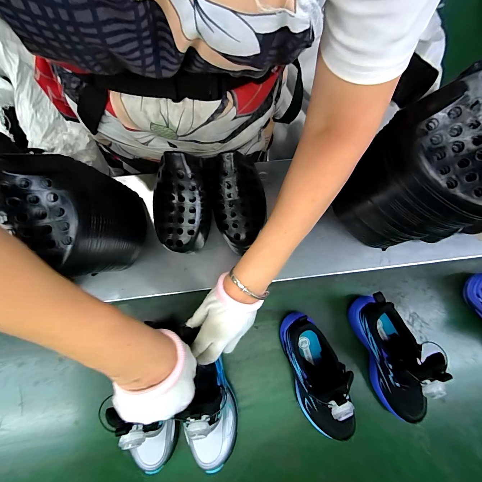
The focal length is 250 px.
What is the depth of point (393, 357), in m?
0.35
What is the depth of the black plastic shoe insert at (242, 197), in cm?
34.7
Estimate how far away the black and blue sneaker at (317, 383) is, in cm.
38.6
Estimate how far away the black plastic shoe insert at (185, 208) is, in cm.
33.4
